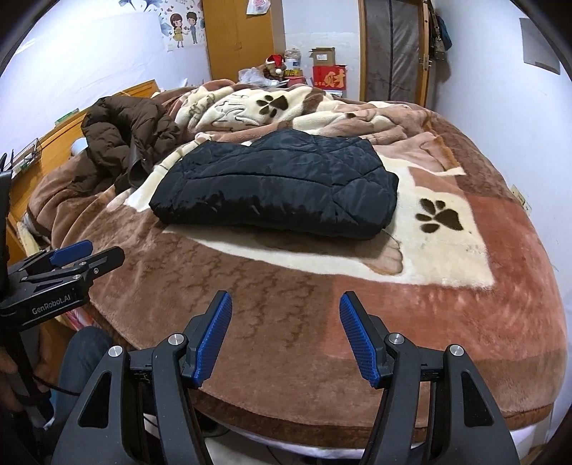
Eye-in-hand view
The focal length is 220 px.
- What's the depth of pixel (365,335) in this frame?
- ~0.081 m.
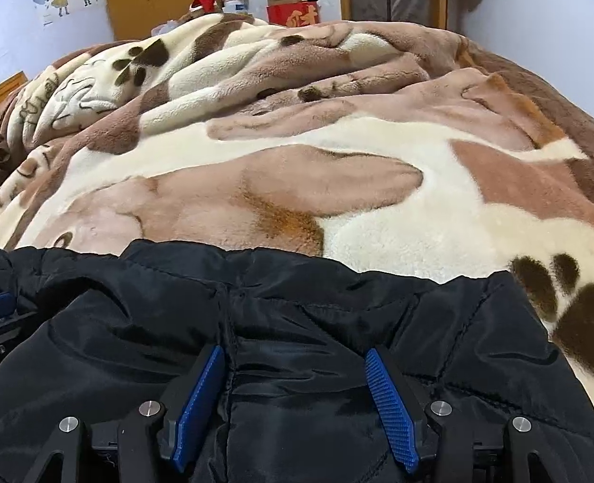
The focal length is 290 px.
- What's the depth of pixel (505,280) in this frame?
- ~0.124 m.
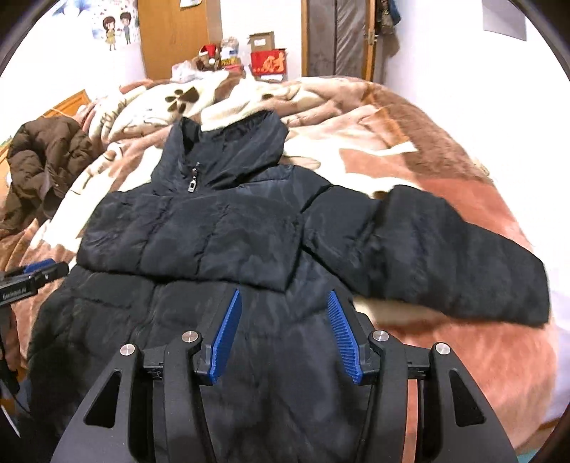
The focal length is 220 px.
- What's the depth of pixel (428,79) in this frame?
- ~1.110 m.
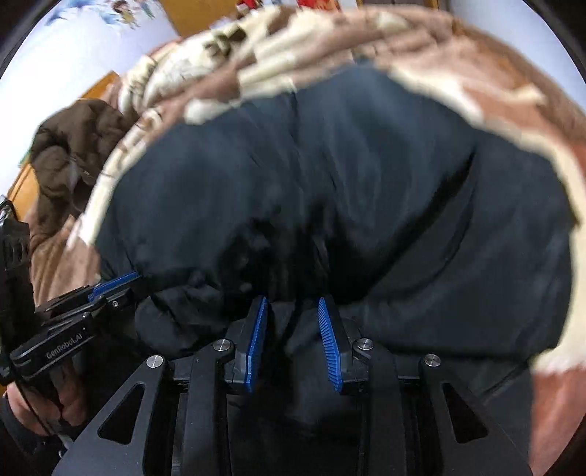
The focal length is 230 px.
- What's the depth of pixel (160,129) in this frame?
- ~0.440 m.
